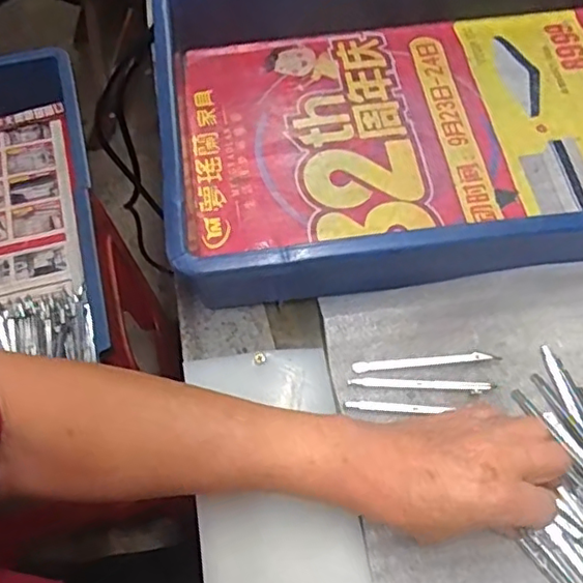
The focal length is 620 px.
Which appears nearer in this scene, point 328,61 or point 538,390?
point 538,390

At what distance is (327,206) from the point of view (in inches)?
18.60

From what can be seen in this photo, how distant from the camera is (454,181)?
1.599 feet

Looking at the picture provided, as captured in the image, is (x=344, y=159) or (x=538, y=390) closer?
(x=538, y=390)

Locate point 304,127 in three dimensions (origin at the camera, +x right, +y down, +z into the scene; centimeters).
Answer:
(0.9, -12.7, 51.2)

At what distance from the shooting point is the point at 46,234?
650 mm

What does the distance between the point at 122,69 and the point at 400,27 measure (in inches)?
9.68

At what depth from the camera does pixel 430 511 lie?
30.9 centimetres

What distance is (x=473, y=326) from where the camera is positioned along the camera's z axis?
0.426 m

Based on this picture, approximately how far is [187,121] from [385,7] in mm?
196

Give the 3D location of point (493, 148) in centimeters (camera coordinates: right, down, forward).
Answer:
(15.2, -10.6, 49.8)

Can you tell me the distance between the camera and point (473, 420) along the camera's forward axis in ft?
1.123

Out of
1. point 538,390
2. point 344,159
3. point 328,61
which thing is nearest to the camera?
point 538,390

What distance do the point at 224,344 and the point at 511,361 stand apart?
0.627ft

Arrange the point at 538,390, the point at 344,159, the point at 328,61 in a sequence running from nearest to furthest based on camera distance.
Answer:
the point at 538,390
the point at 344,159
the point at 328,61

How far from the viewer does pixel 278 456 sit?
1.031 ft

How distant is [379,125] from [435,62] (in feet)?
0.274

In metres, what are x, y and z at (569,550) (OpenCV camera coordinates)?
(0.156, 0.148, 0.350)

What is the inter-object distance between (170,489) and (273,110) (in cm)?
32.7

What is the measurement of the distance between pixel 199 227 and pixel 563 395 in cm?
27.2

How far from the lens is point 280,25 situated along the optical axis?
550 mm

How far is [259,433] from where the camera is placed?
0.320m
